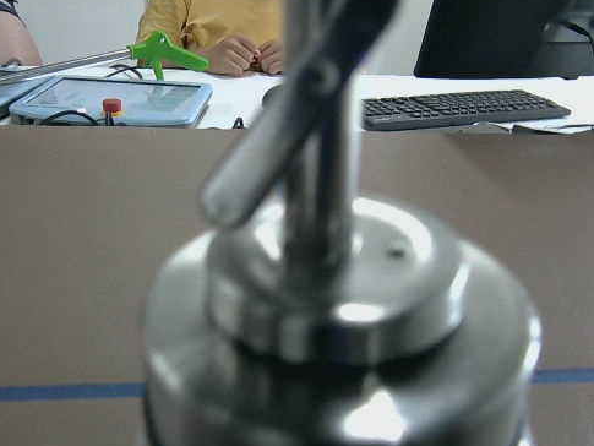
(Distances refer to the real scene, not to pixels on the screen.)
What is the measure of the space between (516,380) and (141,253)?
1.042ft

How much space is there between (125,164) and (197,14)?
961 mm

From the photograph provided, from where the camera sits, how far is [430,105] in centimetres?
107.7

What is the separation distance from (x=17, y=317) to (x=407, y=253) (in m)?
0.28

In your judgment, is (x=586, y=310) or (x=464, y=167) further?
(x=464, y=167)

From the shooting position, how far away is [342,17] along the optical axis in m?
0.11

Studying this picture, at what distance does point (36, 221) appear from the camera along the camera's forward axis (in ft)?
1.40

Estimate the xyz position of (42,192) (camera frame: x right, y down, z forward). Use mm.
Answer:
(-215, -25, 467)

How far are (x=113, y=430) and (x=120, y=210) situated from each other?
0.750ft

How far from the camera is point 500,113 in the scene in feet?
3.50

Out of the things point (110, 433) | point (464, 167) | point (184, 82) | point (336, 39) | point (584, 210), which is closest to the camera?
point (336, 39)

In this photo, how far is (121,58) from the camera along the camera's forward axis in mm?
1017

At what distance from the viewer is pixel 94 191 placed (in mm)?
478

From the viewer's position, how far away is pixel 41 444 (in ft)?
0.81

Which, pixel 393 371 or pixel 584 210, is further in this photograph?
pixel 584 210

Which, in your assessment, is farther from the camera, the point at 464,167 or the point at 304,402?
the point at 464,167

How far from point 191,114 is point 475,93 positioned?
0.60 meters

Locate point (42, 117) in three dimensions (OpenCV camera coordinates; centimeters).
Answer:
(-39.0, -16.2, 85.0)

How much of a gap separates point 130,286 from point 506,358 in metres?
0.28

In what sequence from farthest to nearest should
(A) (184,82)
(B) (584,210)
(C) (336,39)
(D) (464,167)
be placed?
1. (A) (184,82)
2. (D) (464,167)
3. (B) (584,210)
4. (C) (336,39)

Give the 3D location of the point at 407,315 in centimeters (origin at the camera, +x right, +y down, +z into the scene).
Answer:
(2.2, 1.8, 11.3)

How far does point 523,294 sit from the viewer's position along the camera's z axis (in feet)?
1.26

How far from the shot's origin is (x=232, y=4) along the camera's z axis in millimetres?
1382
